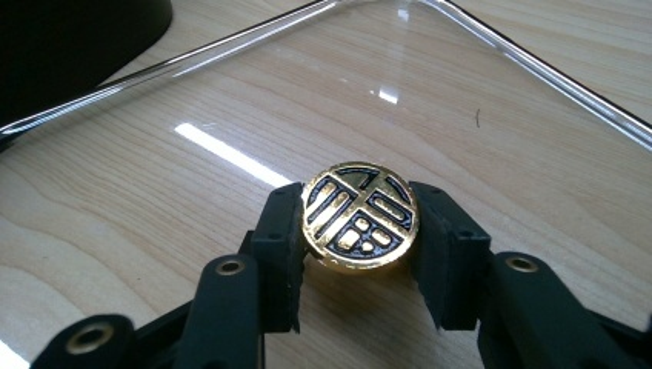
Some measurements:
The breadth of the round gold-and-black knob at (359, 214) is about 1.0 in.
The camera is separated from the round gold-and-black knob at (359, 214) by 3.0 in.
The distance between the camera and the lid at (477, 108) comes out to 5.8 in.
